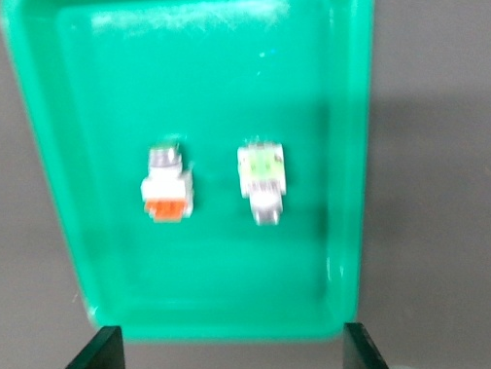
(1) Quick one: lateral offset from the jaws to the green tray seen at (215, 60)?
A: 0.024 meters right
B: 0.024 meters left
Solution: B
(2) Give me the depth of the green tray.
A: 1.354 meters
B: 0.299 meters
C: 0.819 meters
D: 0.495 meters
Solution: B
